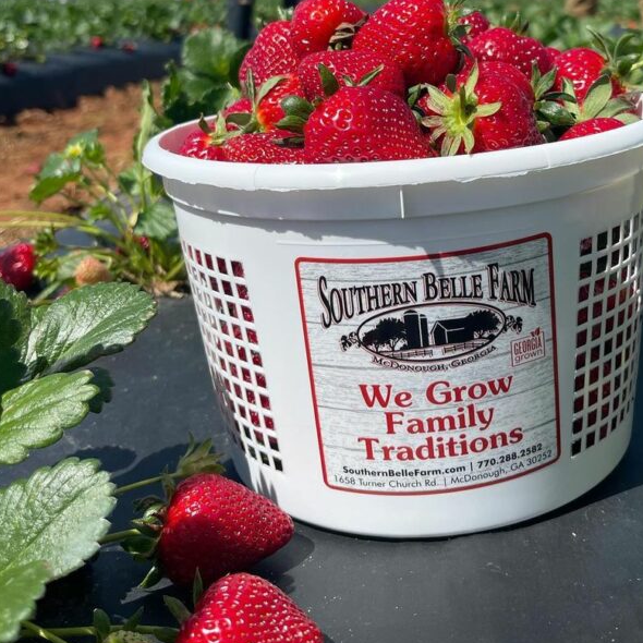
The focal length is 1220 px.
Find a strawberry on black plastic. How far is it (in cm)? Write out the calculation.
Pixel: (207, 530)
Endpoints: (128, 541), (290, 521)
Span in pixels = sqrt((290 - 128)**2 + (541 - 521)**2) = 163 px
Physical span ~ 5.9 cm
Depth = focal length * physical span / span in pixels = 1220 * 5.9 / 163 = 44.2 cm
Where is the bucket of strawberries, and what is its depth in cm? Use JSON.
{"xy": [417, 262], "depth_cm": 42.9}
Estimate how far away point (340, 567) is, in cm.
46.4
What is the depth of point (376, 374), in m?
0.44
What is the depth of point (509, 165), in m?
0.42
